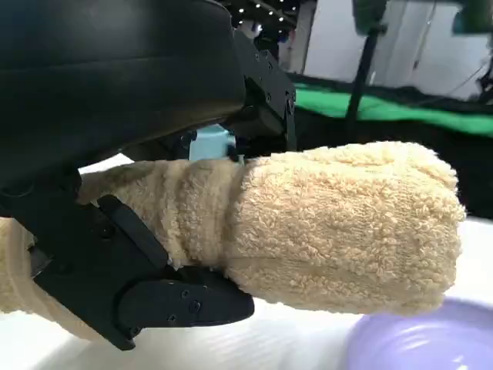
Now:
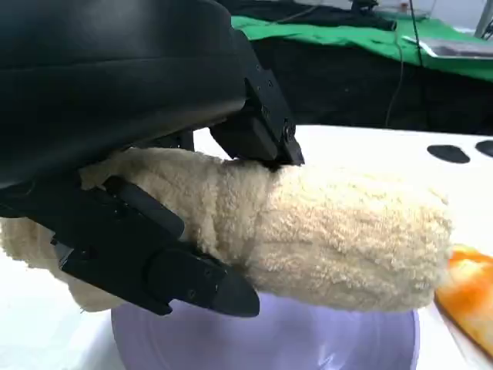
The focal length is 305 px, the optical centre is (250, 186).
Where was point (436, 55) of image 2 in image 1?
out of view
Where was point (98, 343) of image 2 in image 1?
out of view
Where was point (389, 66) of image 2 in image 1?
out of view
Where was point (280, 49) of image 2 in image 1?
[418, 132]
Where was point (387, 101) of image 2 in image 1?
out of view
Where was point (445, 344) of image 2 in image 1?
out of view
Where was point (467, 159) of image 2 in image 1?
out of view
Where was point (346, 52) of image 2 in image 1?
out of view
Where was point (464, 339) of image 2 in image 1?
out of view
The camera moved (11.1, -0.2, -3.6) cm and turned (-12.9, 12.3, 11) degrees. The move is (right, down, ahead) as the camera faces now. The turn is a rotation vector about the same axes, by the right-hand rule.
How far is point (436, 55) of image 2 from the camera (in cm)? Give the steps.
Same point in image 1: out of view, so can't triangulate
Depth ≈ 64.5 cm
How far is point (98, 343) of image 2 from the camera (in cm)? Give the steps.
Same point in image 1: out of view, so can't triangulate
Depth ≈ 18.7 cm
